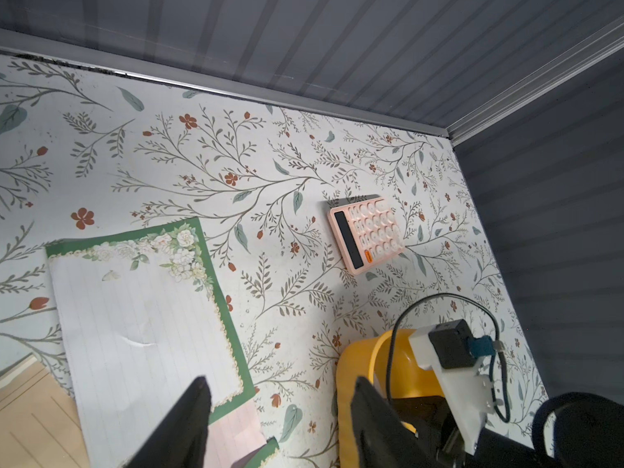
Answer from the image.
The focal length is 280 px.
Depth-wise, of pixel x=262, y=401 and pixel x=501, y=201, the nearer is pixel x=262, y=401.
In terms of distance to the camera, between pixel x=30, y=420 and pixel x=263, y=404 the larger belongs to pixel x=263, y=404.
Pixel x=263, y=404 and pixel x=262, y=401 sit about 0.4 centimeters from each other.
The distance between the camera and pixel x=564, y=147 comes out to 61.6 centimeters.
Going straight from pixel x=30, y=420 to pixel x=441, y=106 covers 75.5 centimeters.
